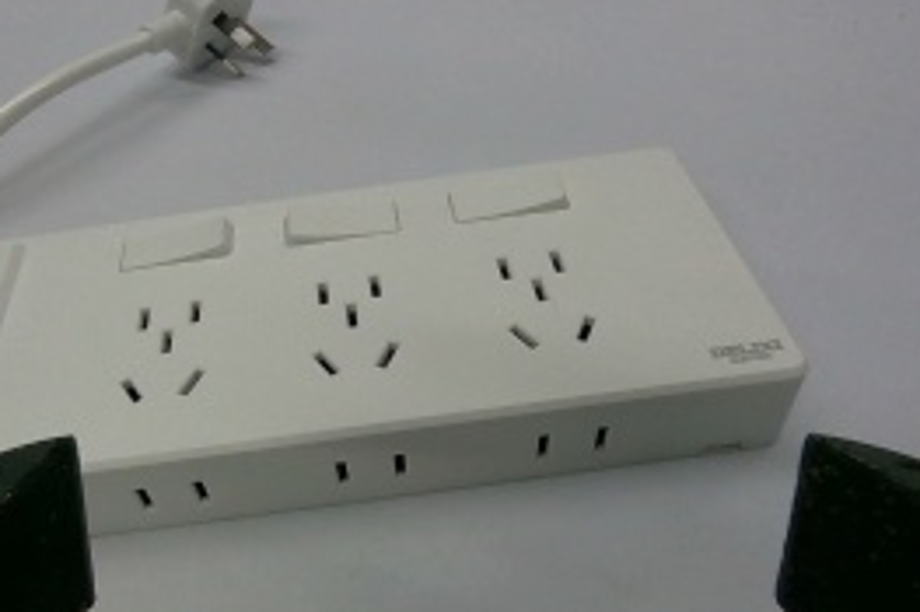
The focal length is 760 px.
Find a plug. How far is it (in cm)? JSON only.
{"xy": [215, 36], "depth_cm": 30.0}
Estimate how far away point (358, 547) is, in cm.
16.7
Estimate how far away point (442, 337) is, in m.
0.170
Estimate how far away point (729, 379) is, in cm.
15.7
